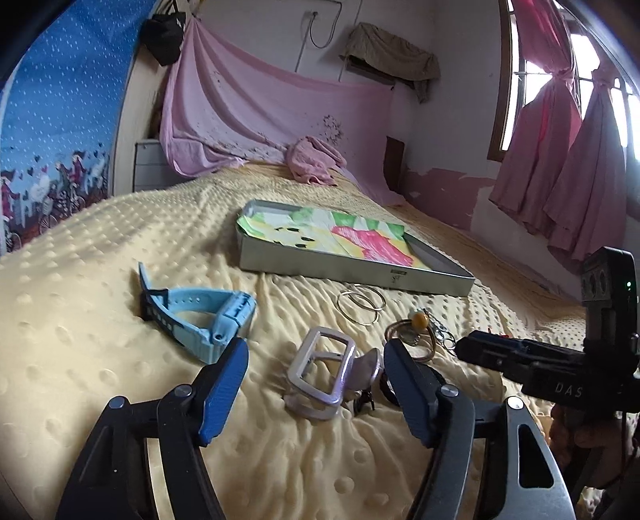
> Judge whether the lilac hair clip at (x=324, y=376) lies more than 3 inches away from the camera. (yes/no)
yes
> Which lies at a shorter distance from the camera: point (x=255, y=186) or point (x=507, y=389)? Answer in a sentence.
That would be point (x=507, y=389).
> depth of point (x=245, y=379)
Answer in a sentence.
Point (x=245, y=379) sits about 5.5 inches away.
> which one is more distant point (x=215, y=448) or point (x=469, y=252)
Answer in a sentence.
Point (x=469, y=252) sits farther back.
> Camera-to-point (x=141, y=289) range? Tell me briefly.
Approximately 6.2 inches.
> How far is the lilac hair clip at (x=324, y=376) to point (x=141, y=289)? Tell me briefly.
6.1 inches
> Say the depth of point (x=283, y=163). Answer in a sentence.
It's about 51.0 inches away.
